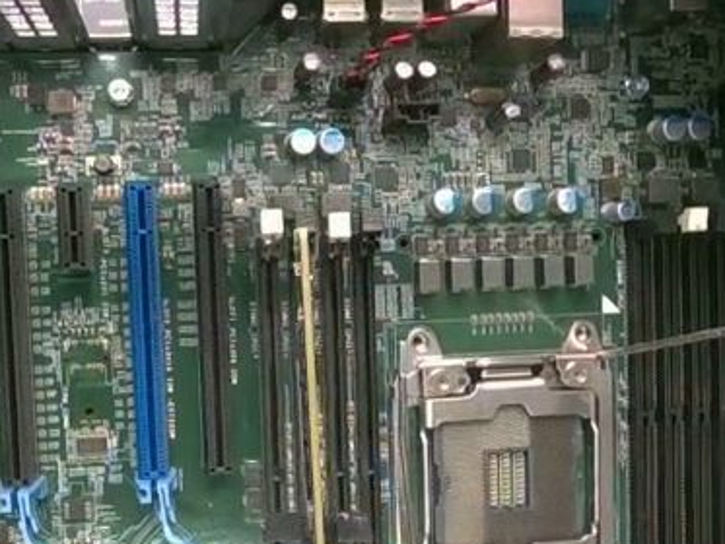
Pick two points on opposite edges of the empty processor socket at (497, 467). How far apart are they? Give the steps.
Real size ≈ 6.8 cm
Edge pixels: (423, 464), (616, 473)
Apparent size = √((616 - 423)² + (473 - 464)²) = 193 px
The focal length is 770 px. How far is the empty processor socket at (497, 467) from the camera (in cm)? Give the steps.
Depth = focal length · real size / apparent size = 770 · 6.8 / 193 = 27.1 cm
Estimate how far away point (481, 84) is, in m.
0.254
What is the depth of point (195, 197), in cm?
23.5
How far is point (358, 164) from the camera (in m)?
0.250
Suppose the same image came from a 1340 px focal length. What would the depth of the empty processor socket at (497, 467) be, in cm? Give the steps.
Depth = focal length · real size / apparent size = 1340 · 6.8 / 193 = 47.2 cm
